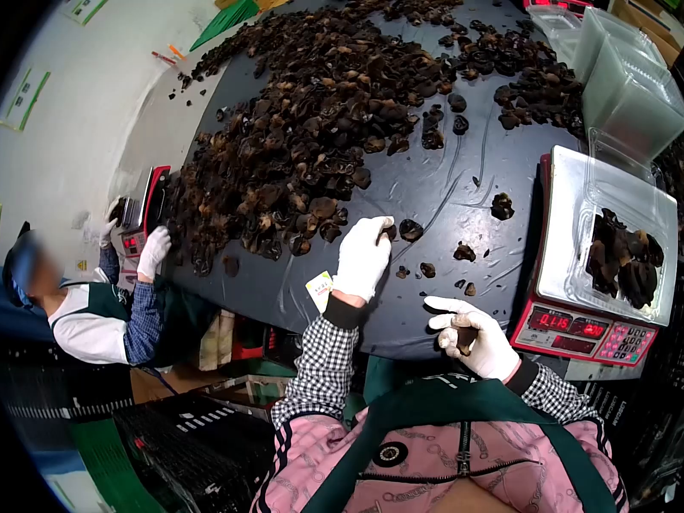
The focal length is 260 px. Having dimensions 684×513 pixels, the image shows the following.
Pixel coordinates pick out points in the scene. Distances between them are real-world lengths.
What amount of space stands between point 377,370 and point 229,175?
1.642 feet

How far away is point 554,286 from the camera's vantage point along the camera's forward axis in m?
0.252

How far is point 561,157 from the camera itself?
0.257m

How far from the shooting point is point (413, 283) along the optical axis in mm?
428

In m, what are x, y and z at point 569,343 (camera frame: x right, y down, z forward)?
(0.341, 0.138, 0.270)

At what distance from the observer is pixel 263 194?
0.493 m

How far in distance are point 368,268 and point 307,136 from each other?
275 millimetres

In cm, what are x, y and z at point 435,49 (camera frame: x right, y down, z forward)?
(20.6, -49.8, 45.0)

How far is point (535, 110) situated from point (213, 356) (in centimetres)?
123.8

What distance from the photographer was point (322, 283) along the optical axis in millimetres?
491

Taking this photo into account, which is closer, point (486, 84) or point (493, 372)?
point (493, 372)

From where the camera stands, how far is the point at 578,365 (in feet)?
0.930

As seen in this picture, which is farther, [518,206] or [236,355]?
[236,355]

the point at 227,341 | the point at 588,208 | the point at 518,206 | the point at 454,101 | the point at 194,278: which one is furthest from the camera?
the point at 227,341

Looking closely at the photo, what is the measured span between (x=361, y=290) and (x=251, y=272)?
30.8 centimetres

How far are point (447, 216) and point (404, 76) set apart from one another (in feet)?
1.003

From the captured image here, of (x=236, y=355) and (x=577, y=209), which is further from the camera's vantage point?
(x=236, y=355)

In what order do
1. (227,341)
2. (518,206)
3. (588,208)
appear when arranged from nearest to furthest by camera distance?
(588,208) < (518,206) < (227,341)

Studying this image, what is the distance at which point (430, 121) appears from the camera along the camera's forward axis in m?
0.432

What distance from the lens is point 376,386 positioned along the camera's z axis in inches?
17.52

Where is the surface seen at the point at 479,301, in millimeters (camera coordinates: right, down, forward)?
(221, 75, 378)

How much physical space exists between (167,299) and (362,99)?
0.863 m

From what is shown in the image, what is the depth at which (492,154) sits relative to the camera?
1.292 feet
